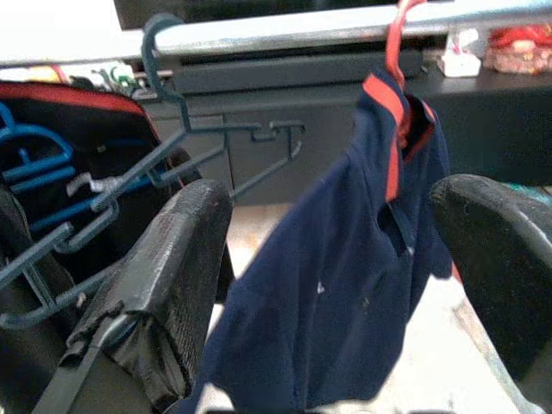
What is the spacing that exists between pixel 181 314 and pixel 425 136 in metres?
0.262

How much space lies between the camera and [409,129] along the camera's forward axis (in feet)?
0.889

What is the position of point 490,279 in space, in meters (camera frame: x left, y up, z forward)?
(-0.049, -0.017, 0.077)

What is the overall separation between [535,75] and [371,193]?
3.570 ft

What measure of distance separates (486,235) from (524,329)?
0.020 metres

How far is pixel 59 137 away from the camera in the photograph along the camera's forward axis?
314 millimetres

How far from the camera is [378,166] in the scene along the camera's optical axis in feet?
0.824

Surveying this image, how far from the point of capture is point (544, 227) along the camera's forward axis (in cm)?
6.4

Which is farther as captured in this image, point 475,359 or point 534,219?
point 475,359

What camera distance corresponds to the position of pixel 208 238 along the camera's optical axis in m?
0.078

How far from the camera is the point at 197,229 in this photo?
0.231 ft

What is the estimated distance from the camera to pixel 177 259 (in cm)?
6.3

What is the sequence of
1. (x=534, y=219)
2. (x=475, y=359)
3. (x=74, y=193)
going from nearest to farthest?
(x=534, y=219), (x=74, y=193), (x=475, y=359)

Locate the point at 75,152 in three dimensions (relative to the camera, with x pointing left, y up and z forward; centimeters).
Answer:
(19.1, 4.9, 32.5)

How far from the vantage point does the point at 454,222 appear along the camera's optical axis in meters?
0.089

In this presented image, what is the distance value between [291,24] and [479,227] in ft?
0.842

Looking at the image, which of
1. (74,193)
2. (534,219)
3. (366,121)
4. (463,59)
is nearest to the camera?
(534,219)

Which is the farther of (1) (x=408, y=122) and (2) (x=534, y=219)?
(1) (x=408, y=122)

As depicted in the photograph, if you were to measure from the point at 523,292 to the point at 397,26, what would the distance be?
0.225 m

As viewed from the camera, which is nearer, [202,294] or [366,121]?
[202,294]

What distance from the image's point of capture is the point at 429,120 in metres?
0.271

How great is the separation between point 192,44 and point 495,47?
3.790ft

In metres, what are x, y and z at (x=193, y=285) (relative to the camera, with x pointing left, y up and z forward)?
(0.016, -0.016, 0.068)
